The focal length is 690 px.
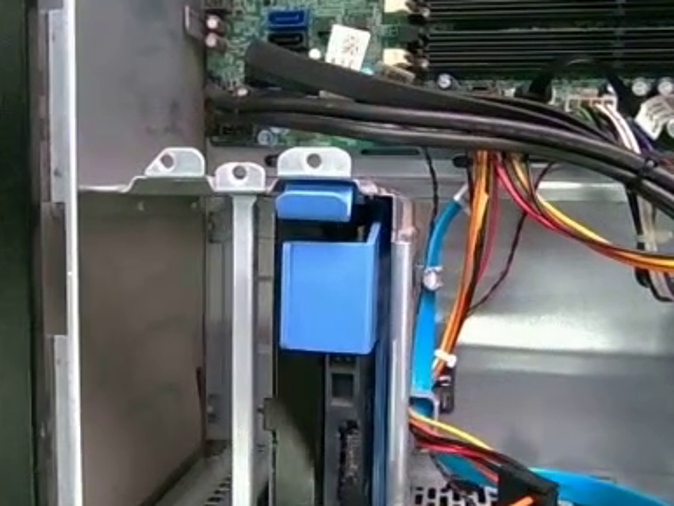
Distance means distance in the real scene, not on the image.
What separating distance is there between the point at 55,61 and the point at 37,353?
6.8 cm

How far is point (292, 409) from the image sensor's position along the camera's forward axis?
0.558 ft

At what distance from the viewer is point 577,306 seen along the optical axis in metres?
0.307

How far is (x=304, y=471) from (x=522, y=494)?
0.055 metres

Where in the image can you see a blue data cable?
(624, 503)

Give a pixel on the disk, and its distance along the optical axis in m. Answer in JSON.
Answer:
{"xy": [327, 285], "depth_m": 0.162}

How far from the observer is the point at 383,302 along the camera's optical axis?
172 mm

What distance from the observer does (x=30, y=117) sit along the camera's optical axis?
155 mm

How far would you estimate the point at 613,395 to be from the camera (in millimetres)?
306

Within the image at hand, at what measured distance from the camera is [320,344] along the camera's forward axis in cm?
16.3

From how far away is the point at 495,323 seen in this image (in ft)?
1.026

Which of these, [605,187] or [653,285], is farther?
[605,187]

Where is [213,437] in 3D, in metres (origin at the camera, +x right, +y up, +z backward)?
(-0.059, -0.088, -0.326)

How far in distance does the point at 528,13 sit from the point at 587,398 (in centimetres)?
16.7

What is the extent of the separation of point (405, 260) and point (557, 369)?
0.555 feet

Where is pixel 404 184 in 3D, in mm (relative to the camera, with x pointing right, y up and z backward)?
(29, 30, -306)

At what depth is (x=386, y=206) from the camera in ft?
0.568

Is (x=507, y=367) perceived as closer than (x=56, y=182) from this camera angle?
No

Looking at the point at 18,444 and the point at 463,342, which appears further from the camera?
the point at 463,342
